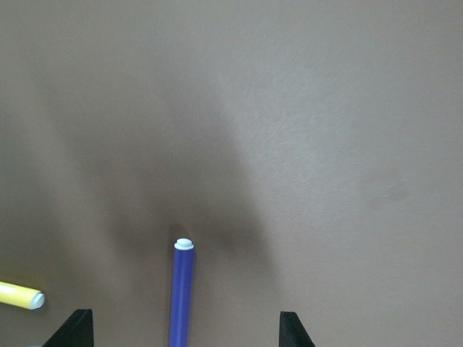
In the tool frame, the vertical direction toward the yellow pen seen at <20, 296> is down.
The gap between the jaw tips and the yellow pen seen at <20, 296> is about 179 mm.
